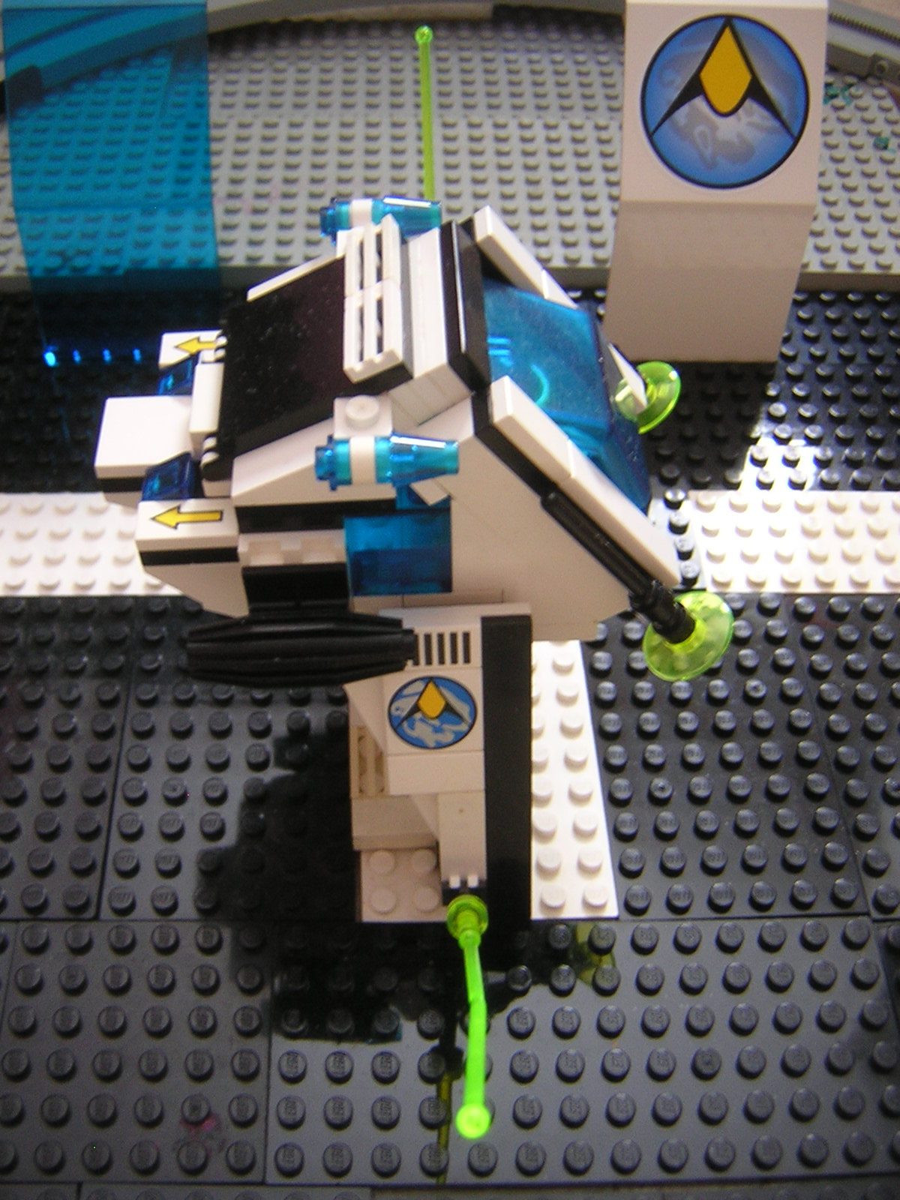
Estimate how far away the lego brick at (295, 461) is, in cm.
18.1
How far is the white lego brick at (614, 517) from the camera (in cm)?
19.9
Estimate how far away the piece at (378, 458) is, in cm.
17.1
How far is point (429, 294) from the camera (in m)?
0.183
